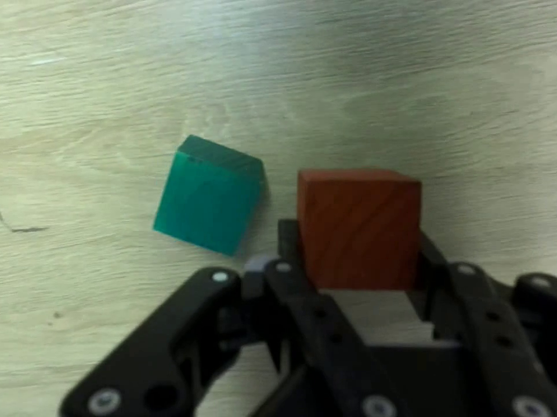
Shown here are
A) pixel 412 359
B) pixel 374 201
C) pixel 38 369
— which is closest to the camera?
pixel 412 359

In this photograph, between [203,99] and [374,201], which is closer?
[374,201]

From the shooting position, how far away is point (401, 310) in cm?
31.4

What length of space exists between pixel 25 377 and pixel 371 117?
1.055ft

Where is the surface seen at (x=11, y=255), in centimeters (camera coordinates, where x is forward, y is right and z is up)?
(29.0, -18.7, -3.3)

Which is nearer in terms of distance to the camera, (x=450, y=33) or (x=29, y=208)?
(x=450, y=33)

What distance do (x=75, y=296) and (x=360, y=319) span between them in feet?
0.683

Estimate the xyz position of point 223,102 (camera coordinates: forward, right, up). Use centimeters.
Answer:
(26.3, -3.4, 6.6)

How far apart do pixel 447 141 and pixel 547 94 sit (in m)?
0.065

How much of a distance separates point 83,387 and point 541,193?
0.304 meters

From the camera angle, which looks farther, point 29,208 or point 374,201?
point 29,208

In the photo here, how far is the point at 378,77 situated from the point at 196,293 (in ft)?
0.658

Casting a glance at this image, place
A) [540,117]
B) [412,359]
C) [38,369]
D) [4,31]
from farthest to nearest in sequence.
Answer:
[38,369] > [540,117] > [4,31] > [412,359]

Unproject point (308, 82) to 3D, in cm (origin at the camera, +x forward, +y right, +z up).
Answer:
(26.1, 1.8, 7.7)

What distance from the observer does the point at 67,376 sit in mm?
323

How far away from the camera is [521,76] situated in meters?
0.267

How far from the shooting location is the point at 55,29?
24.4 cm

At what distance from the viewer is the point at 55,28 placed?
244 millimetres

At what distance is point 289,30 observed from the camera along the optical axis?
251mm

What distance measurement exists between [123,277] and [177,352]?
0.744ft

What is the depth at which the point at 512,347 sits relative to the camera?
0.089 m

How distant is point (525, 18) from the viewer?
0.256m

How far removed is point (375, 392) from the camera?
0.072 m
